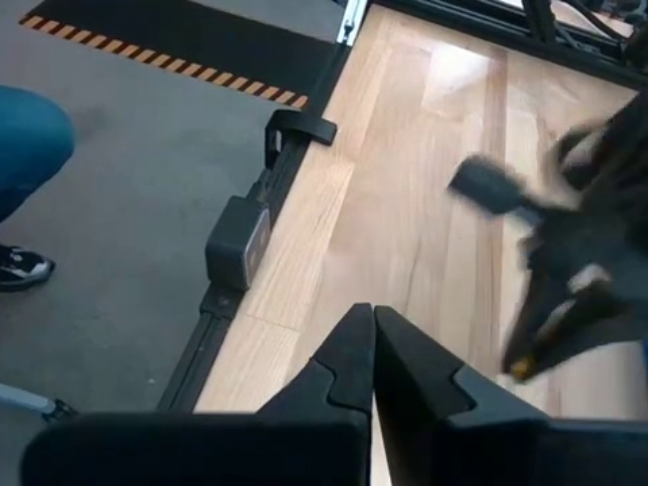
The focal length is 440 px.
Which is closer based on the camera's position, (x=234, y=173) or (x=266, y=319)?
(x=266, y=319)

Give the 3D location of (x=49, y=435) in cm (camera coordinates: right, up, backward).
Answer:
(-2.2, -1.5, -3.5)

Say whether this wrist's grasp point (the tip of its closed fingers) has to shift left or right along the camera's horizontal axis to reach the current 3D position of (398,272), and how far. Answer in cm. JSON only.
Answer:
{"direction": "right", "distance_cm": 4.4}

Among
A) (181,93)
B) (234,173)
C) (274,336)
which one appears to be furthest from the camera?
(181,93)

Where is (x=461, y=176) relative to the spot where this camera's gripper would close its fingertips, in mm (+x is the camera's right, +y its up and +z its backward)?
(64, 57, -135)

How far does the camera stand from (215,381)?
0.881 ft

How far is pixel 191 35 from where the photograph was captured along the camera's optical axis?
1.797 metres

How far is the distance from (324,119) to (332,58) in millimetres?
112

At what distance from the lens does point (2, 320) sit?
3.572 ft

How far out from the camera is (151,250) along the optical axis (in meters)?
1.250

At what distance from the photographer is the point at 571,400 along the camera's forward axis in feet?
0.981

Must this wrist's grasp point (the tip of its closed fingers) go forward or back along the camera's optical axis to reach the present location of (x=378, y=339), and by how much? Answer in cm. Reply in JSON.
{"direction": "back", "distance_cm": 2.4}

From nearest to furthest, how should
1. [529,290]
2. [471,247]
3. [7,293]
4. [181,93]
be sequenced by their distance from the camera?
1. [529,290]
2. [471,247]
3. [7,293]
4. [181,93]

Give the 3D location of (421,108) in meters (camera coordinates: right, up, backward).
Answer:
(0.102, 0.139, -0.452)

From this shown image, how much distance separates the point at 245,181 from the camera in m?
1.432

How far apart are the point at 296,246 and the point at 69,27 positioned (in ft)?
6.116

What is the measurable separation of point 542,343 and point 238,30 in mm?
1949

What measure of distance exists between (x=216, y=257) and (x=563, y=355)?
0.210 meters

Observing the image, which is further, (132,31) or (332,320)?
(132,31)

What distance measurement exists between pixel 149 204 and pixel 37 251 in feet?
1.040

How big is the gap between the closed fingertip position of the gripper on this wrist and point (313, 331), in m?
0.194

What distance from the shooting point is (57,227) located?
49.08 inches

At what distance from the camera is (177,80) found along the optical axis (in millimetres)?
1647

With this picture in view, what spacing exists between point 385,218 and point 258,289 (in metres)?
0.123

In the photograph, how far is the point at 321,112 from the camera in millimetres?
422

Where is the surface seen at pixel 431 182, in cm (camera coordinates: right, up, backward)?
(9.7, 5.4, -39.4)

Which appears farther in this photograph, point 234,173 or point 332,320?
point 234,173
